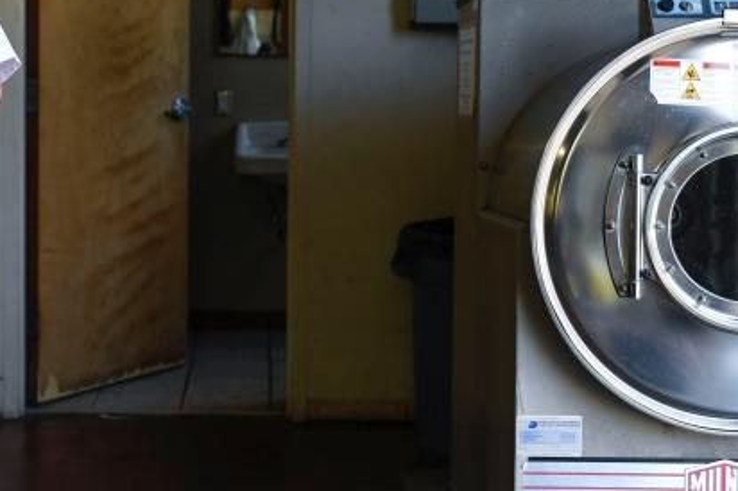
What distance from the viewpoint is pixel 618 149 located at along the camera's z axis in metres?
3.07

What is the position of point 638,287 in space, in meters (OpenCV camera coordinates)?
(0.54, 0.08, 3.08)

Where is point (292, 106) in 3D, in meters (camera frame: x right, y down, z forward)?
(-0.27, -0.49, 5.20)

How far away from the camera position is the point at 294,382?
5.30m

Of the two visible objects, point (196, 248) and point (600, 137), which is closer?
point (600, 137)

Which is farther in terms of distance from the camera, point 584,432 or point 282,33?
point 282,33

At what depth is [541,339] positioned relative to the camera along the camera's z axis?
3.23 m

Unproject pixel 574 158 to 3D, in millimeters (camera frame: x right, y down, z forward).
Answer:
(419, -180, 3078)

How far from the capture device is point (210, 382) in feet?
19.3

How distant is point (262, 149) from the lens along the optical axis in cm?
669

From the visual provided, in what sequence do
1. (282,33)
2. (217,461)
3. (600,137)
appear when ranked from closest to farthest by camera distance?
(600,137)
(217,461)
(282,33)

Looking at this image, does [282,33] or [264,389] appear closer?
[264,389]

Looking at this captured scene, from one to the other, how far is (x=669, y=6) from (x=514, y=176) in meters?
0.51

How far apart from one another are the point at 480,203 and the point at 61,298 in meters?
2.27

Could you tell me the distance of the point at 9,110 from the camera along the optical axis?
200 inches

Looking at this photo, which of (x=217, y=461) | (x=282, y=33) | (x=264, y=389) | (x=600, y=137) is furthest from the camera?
(x=282, y=33)

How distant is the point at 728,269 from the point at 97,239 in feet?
9.97

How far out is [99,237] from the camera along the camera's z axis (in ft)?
18.4

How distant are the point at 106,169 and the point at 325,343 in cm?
112

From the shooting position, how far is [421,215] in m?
5.23

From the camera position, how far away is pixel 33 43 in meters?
5.19

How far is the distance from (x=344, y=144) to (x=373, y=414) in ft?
3.17

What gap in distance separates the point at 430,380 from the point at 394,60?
1.23 metres
